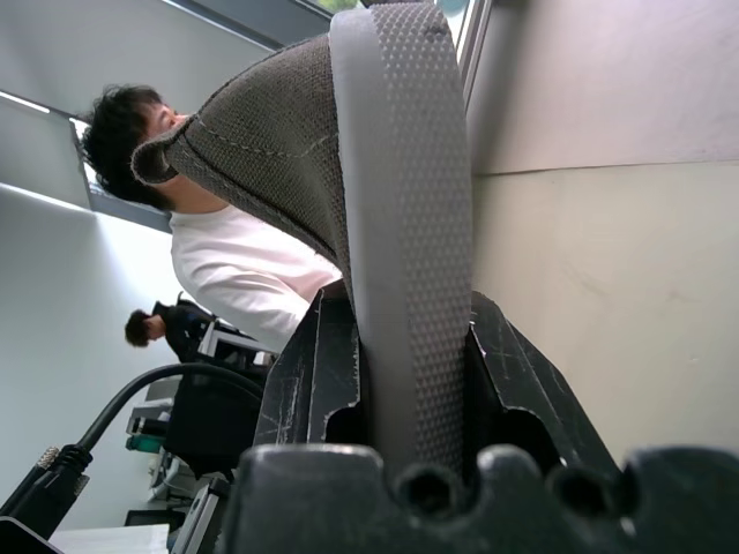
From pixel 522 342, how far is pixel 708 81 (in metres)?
0.282

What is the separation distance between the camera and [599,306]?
283mm

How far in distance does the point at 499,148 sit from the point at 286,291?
543 millimetres

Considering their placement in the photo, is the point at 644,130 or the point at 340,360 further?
the point at 644,130

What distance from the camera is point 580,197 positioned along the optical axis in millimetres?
323

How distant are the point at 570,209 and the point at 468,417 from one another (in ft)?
0.982

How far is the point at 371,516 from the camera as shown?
0.169 ft

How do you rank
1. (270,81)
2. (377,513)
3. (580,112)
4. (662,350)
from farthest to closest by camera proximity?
1. (580,112)
2. (662,350)
3. (270,81)
4. (377,513)

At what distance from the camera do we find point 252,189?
10.2 cm

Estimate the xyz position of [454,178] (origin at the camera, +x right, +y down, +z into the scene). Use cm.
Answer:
(1.3, -1.4, 6.9)

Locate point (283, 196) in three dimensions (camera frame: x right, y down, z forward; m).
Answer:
(-0.018, -0.017, 0.101)

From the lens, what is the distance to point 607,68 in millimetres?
331

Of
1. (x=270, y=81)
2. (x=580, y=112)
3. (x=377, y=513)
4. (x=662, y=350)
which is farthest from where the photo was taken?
(x=580, y=112)

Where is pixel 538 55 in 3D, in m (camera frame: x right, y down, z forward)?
(0.154, -0.196, 0.408)

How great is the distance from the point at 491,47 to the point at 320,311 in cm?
49.4

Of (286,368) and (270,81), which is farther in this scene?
(270,81)

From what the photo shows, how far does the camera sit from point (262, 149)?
0.322ft

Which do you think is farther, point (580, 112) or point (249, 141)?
point (580, 112)

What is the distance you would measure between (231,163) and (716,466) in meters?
0.100

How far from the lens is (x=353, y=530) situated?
0.164 ft

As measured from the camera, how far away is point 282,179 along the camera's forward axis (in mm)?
99

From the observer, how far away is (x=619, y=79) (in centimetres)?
31.9
